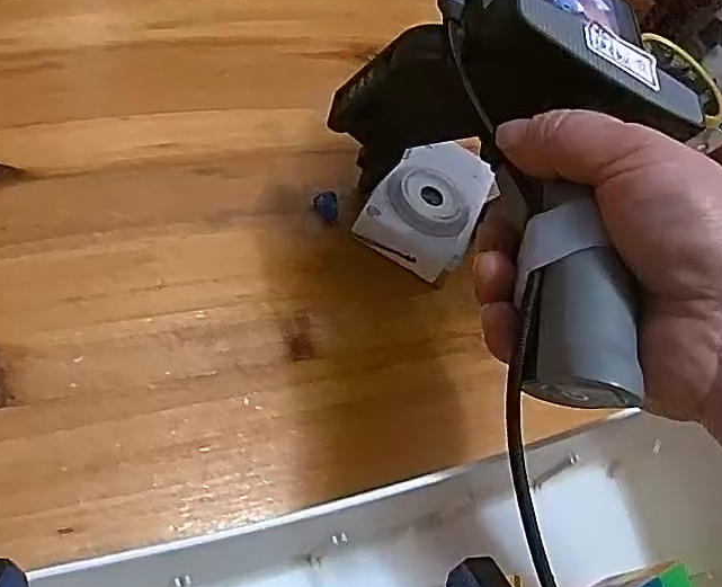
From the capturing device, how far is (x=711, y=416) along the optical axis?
170 millimetres

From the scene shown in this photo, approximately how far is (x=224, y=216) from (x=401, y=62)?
0.416 feet

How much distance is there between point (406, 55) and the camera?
239 millimetres

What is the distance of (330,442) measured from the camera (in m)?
0.287

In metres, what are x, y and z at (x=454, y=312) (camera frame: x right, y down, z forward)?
(0.047, 0.009, 0.344)

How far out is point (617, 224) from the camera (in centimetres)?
17.5

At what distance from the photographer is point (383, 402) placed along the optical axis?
1.001 ft

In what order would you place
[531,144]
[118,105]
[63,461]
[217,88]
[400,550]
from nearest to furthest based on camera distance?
1. [531,144]
2. [63,461]
3. [400,550]
4. [118,105]
5. [217,88]

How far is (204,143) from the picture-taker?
1.138 feet

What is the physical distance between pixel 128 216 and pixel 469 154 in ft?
0.613

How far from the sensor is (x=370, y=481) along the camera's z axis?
0.931 ft

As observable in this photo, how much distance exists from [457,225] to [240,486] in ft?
0.550

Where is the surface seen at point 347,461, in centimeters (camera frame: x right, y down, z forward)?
(-0.5, 7.0, 28.5)

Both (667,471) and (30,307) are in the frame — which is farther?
(667,471)

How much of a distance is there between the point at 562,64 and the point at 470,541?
0.195 meters

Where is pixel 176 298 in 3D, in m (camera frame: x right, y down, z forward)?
(-0.080, 0.001, 0.296)

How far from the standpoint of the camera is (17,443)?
24.0 cm

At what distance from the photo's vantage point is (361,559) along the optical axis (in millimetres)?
262

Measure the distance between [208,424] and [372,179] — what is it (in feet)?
0.458

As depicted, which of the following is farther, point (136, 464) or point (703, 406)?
point (136, 464)

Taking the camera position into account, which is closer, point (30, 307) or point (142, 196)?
point (30, 307)

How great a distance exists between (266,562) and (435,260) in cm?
16.6

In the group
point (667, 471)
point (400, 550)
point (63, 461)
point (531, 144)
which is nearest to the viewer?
point (531, 144)
